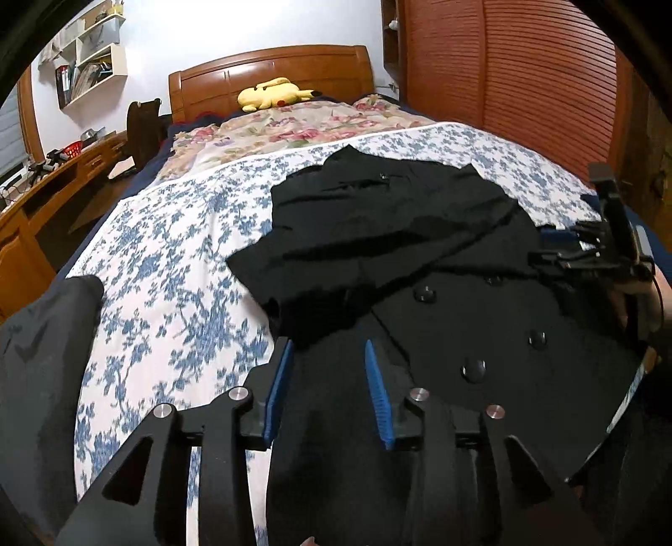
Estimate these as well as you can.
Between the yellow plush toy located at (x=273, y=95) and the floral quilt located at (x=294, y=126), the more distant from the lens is the yellow plush toy.
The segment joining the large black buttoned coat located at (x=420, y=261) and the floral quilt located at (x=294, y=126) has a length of 1103 millimeters.
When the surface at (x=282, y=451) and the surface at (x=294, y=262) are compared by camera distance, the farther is the surface at (x=294, y=262).
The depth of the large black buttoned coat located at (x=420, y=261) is 278 millimeters.
